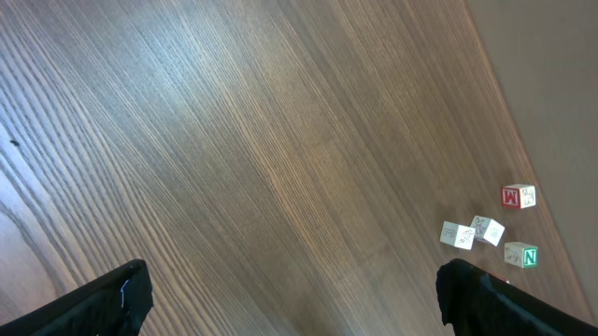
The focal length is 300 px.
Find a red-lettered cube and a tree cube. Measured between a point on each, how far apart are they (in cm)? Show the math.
Red-lettered cube: pixel (518, 194), depth ≈ 44.3 cm
Tree cube: pixel (458, 234), depth ≈ 40.9 cm
Difference in the image plane ≈ 11.8 cm
Depth difference = 44.3 − 40.9 = 3.4 cm
Straight-line distance = √(difference in the image plane² + depth difference²) = √(11.8² + 3.4²) = 12.3 cm
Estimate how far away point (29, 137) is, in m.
0.291
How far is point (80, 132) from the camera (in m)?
0.304
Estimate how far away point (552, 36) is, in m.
0.373
